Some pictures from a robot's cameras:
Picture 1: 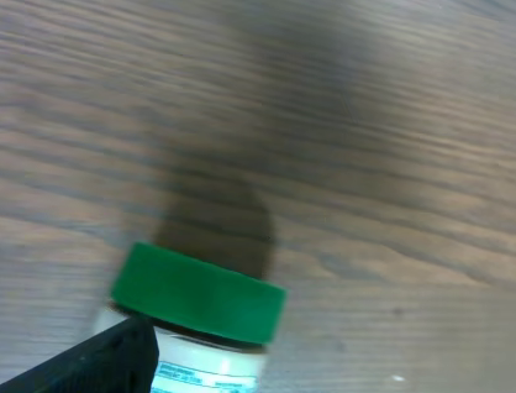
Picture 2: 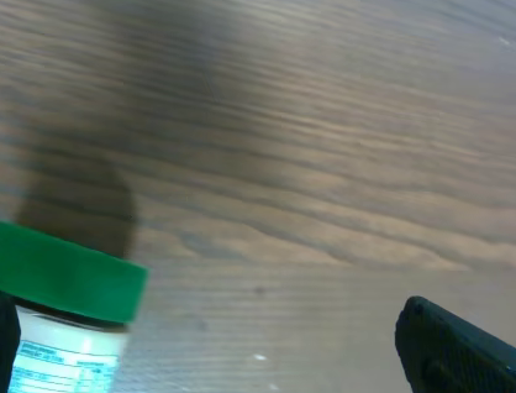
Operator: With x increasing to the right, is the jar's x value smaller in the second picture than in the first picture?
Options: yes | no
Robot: yes
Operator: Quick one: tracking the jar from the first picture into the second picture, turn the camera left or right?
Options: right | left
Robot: left
